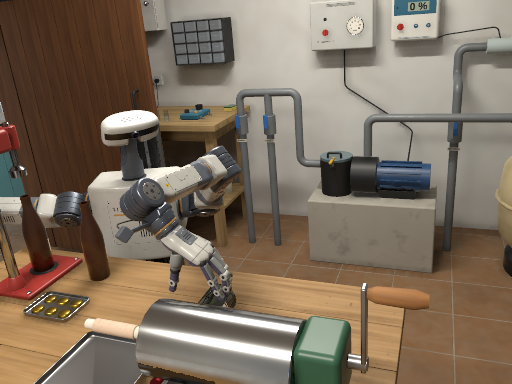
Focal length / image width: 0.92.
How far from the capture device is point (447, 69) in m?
2.992

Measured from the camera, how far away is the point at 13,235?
3810 millimetres

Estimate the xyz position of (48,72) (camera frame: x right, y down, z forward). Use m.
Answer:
(-1.289, -0.742, 2.949)

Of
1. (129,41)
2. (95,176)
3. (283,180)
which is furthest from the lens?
(283,180)

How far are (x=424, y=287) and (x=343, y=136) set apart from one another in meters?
1.214

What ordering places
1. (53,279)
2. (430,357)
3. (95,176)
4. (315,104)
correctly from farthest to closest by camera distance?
(315,104), (95,176), (430,357), (53,279)

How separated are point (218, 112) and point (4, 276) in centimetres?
216.7

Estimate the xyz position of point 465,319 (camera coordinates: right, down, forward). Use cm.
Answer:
(105.1, 64.0, 238.2)

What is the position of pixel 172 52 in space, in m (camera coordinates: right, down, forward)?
(-0.633, -1.058, 3.601)

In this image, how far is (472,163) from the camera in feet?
10.316

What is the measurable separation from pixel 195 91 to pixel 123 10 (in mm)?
1109

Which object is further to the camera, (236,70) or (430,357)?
(236,70)

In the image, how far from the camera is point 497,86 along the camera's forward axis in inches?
115.37

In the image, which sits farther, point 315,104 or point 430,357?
point 315,104

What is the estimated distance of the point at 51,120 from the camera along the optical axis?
10.112 feet

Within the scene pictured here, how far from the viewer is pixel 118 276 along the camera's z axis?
1333 mm

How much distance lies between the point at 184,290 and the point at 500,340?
170.9 centimetres

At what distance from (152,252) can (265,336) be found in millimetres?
937

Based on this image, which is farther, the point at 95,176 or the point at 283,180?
the point at 283,180

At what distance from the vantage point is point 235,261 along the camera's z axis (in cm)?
312.4

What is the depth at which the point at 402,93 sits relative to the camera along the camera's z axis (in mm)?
3137

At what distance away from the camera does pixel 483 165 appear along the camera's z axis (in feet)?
10.253

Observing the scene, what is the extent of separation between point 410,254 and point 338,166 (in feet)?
2.193
